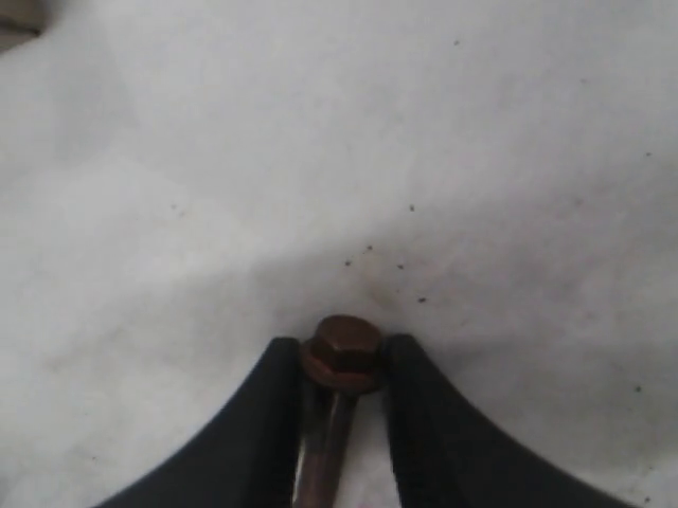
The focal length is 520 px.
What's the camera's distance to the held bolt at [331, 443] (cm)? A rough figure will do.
Looks like 12 cm.
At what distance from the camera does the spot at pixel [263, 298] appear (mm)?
That's 122 mm.
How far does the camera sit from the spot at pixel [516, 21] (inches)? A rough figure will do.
The spot at pixel [516, 21] sits about 4 in away.
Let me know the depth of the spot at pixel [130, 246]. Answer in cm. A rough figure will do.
12 cm, roughly.
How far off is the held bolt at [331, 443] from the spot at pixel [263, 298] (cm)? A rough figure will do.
Best guess: 4 cm.
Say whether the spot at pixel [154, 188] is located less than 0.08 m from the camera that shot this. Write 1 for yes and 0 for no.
0
